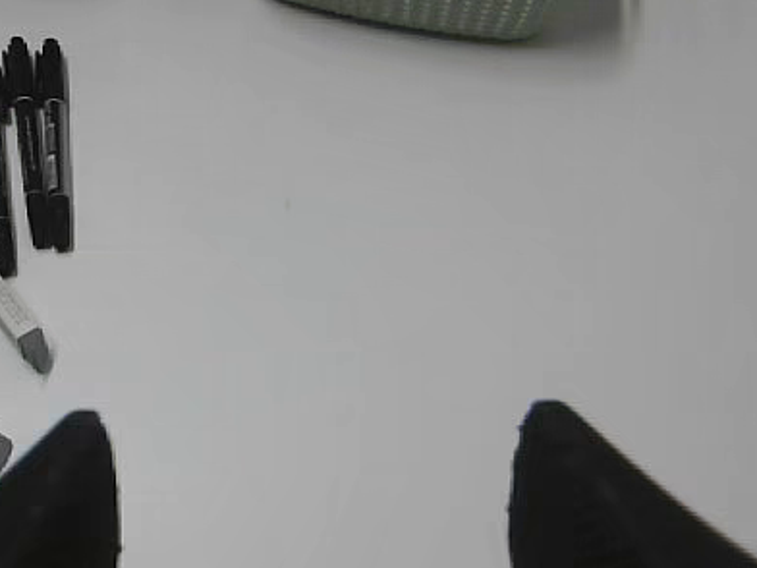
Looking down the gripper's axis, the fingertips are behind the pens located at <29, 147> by 13.1 in.
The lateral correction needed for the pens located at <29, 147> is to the left.
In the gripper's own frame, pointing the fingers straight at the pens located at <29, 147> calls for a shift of 5.1 in left and 2.0 in down.
